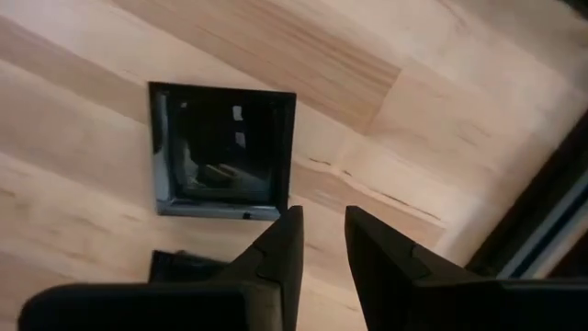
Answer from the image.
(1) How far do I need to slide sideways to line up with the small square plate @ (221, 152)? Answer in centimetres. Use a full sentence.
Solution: The lateral shift required before the jaws line up with the small square plate @ (221, 152) is 4.8 cm to the left.
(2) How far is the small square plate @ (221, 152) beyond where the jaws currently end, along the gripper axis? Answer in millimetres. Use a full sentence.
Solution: The along-axis distance from the fingertips to the small square plate @ (221, 152) works out to 43 mm.
